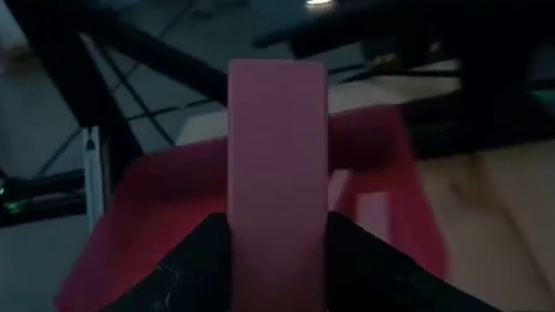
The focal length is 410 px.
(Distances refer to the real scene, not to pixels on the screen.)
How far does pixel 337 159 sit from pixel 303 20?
311 mm

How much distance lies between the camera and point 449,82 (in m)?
0.472

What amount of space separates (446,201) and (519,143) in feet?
0.298

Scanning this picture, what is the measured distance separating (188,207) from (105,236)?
0.098 metres

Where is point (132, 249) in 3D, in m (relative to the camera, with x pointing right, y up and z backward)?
(-0.134, -0.086, -0.359)

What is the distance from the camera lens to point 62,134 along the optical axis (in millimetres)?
2605

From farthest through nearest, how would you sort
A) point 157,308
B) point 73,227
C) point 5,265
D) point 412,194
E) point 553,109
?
point 5,265 → point 73,227 → point 553,109 → point 412,194 → point 157,308

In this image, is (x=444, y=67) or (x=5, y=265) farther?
(x=5, y=265)

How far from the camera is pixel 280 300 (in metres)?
0.093

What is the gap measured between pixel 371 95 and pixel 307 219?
0.425m

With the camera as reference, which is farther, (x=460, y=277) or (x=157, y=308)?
(x=460, y=277)

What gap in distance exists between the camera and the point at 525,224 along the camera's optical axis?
30.2 cm

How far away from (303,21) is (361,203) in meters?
0.355

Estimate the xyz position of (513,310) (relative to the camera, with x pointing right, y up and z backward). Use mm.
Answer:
(140, -92, -255)

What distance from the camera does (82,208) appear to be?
0.466 meters

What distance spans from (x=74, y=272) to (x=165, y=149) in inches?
6.06

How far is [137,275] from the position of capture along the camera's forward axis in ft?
1.138

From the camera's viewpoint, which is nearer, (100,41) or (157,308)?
(157,308)

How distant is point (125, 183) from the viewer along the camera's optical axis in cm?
37.7

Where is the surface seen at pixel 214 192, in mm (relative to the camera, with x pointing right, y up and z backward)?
(-65, -37, -408)

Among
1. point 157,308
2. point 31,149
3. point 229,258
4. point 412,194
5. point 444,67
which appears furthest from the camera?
point 31,149

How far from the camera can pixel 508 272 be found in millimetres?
276

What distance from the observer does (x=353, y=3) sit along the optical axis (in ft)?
1.965
